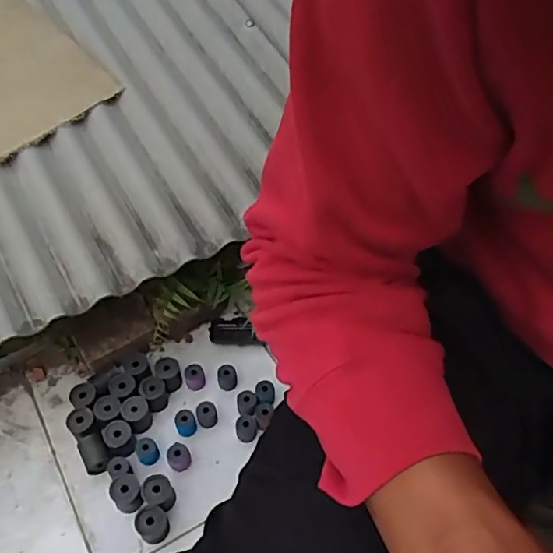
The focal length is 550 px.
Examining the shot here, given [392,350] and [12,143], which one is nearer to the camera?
[392,350]

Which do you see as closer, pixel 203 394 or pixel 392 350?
pixel 392 350

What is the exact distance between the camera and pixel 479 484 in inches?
9.91

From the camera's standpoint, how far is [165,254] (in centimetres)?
91.8

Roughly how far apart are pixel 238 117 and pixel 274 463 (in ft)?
2.776

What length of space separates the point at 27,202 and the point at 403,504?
85.3cm

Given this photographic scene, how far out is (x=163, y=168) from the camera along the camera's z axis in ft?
3.292

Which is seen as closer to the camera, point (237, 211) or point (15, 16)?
point (237, 211)

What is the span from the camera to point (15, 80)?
1045mm

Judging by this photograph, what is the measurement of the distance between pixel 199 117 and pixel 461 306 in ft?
2.582

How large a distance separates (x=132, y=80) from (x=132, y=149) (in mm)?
189

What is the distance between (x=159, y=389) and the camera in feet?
2.939

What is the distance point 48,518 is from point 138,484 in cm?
15.2

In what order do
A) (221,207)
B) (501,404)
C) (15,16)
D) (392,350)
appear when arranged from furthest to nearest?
1. (15,16)
2. (221,207)
3. (501,404)
4. (392,350)

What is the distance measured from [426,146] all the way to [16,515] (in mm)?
835

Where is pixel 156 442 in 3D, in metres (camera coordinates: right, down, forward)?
(-0.196, 0.272, 0.881)

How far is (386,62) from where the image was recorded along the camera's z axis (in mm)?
249

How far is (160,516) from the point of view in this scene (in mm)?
770

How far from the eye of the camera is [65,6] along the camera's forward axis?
1.160m

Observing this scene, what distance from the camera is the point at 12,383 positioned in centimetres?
97.6

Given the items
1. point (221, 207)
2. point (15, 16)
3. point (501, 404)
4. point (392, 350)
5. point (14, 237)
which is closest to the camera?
point (392, 350)

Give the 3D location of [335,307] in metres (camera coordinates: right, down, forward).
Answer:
(0.035, 0.018, 0.325)

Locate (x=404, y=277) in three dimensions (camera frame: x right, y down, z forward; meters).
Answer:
(0.084, 0.001, 0.360)
